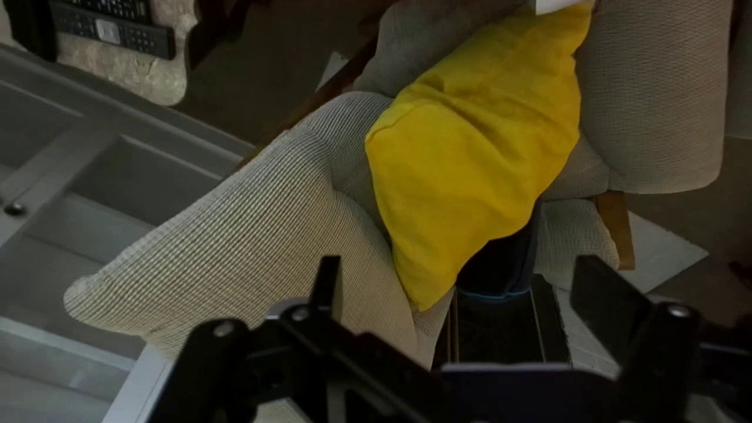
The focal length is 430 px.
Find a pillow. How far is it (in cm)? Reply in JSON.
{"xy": [476, 141], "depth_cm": 48.6}
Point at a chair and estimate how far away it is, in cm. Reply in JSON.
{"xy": [282, 229], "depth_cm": 49.0}
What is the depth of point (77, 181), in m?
1.225
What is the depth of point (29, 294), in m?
1.069
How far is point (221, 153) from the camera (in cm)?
128.8
